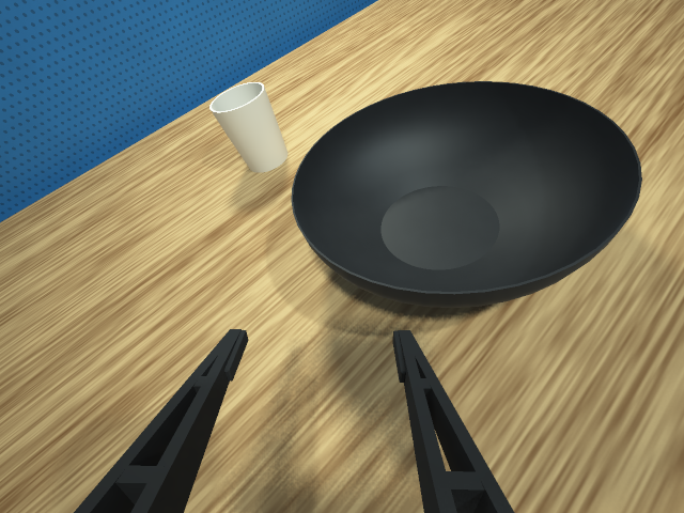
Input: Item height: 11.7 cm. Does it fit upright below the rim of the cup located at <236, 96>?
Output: no
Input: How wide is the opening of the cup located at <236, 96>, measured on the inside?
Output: about 5.2 cm
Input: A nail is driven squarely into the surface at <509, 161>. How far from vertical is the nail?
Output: about 35 degrees
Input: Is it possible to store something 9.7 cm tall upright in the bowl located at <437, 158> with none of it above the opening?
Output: no
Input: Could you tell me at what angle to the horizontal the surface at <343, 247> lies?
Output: about 40 degrees
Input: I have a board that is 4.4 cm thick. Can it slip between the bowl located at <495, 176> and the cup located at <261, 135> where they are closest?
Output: yes
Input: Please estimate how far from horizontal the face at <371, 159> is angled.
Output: about 43 degrees
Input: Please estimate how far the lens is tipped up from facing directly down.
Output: about 40 degrees
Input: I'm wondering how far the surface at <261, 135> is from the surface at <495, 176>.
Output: about 21.5 cm
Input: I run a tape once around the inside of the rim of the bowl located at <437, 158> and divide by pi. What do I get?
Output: about 18.1 cm
